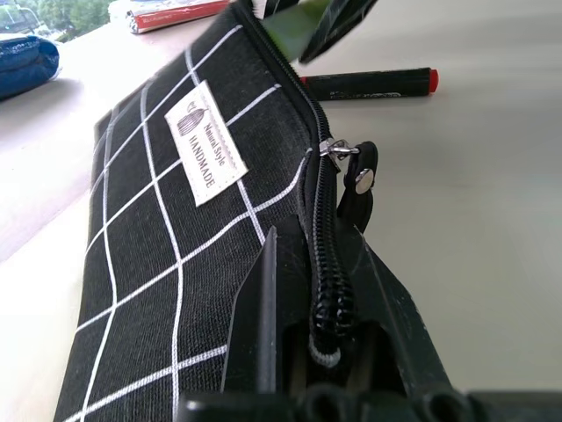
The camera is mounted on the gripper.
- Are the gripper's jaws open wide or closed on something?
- The jaws look closed around the end of the zippered item.
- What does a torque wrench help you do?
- It helps you tighten a bolt or nut to a specific torque.
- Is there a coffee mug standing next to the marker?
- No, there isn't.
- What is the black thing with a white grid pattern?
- It's a fabric zip pouch, like a pencil case.
- What's the depth to the red marker located at column 369, row 83, in mm? No need to be exact. Format: JSON
- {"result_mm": 241}
